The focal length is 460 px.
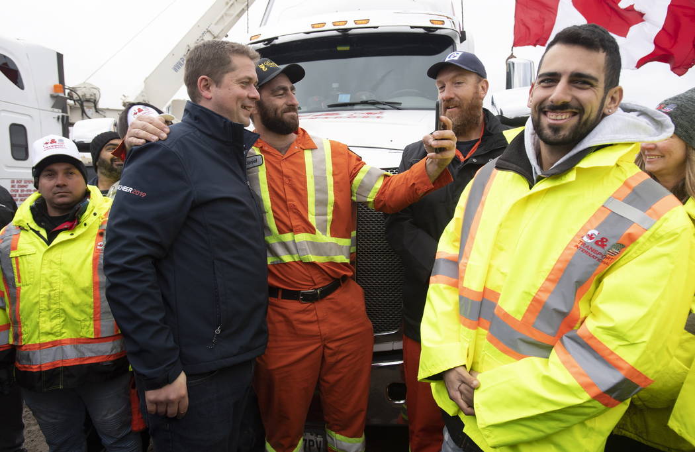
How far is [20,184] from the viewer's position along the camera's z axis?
23.3ft

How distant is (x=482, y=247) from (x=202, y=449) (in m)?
1.50

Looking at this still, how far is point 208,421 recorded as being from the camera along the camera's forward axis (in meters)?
2.03

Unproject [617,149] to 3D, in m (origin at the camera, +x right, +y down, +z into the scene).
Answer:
(0.87, -0.25, 1.48)

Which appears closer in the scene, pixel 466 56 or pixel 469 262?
pixel 469 262

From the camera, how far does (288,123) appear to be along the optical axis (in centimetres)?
254

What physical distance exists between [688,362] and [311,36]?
138 inches

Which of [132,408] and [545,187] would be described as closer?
[545,187]

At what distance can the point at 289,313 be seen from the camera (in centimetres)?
239

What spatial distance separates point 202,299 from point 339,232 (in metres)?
0.88

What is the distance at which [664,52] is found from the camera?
4.65 meters

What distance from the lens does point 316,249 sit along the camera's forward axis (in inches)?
96.6

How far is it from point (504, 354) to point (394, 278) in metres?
1.37

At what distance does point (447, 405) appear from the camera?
1786 mm

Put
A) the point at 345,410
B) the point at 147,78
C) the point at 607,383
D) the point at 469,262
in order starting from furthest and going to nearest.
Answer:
1. the point at 147,78
2. the point at 345,410
3. the point at 469,262
4. the point at 607,383

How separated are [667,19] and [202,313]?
5.18 meters

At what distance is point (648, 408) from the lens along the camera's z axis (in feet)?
6.36

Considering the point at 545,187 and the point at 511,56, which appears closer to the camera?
the point at 545,187

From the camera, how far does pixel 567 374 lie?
1388mm

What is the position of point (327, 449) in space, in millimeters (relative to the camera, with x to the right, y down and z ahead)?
(-119, 1310, 2695)

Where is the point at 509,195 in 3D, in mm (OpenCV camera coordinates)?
(592, -110, 1676)

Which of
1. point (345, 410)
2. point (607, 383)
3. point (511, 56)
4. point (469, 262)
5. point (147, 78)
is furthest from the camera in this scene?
point (147, 78)

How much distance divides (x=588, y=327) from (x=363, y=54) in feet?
10.7
